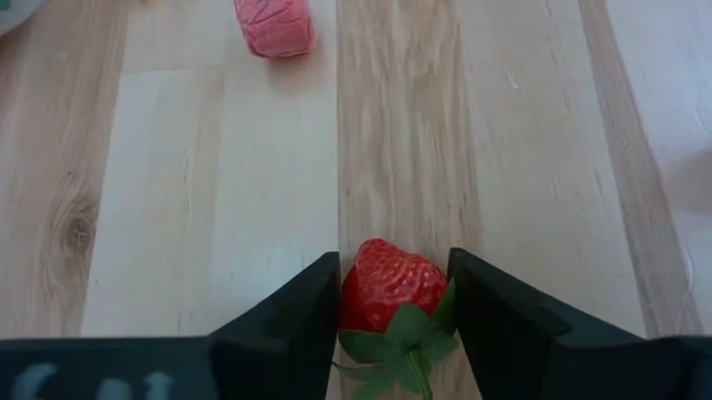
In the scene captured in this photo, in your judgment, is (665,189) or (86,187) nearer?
(665,189)

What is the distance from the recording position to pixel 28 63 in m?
0.154

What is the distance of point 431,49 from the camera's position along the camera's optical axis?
137 mm

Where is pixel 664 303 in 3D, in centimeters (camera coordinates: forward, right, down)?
(11.0, 9.4, 3.1)

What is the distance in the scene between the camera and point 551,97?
0.128 metres

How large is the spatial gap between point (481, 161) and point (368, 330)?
0.069 metres

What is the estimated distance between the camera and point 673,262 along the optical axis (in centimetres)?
11.2

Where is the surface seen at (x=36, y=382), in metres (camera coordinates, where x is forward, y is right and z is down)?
(0.037, -0.033, 0.019)

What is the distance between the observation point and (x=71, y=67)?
0.498ft

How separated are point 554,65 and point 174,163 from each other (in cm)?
14.7

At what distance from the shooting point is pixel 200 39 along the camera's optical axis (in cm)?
14.9

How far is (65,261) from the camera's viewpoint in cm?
13.2

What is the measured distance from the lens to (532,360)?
6.3 centimetres

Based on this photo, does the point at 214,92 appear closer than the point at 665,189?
No

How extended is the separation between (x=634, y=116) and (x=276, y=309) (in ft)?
0.441

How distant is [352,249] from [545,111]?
0.276 feet
